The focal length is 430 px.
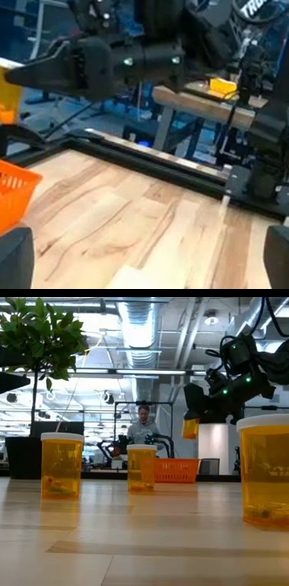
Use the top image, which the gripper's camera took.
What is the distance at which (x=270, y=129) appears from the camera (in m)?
0.704

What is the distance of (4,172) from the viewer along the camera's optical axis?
49.6 cm

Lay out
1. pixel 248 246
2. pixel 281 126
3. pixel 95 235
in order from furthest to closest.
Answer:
1. pixel 281 126
2. pixel 248 246
3. pixel 95 235

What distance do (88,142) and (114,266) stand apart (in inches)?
16.21

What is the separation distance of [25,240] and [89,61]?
0.335m

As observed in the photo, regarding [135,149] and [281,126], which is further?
[135,149]

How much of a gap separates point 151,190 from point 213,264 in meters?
0.217

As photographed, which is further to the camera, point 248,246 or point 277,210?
point 277,210

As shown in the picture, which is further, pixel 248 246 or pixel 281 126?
pixel 281 126

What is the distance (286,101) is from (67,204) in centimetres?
37.8

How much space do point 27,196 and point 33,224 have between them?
0.052 meters

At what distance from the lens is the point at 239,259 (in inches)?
21.64

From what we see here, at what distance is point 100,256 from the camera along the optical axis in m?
0.465

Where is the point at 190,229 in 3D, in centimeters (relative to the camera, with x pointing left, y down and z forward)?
(-6.3, 12.1, 60.3)

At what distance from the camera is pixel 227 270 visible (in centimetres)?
51.8

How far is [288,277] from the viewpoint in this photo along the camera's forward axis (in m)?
0.094

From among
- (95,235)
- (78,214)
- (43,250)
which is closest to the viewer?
(43,250)

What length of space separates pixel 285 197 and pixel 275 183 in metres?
0.057

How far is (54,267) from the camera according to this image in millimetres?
420

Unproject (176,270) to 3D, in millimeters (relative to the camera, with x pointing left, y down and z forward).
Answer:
(-36, 145, 485)

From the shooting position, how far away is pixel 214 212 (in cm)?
69.1

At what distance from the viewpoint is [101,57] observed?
0.412 m

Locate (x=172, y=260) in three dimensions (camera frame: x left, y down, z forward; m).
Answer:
(-0.033, 0.139, 0.503)
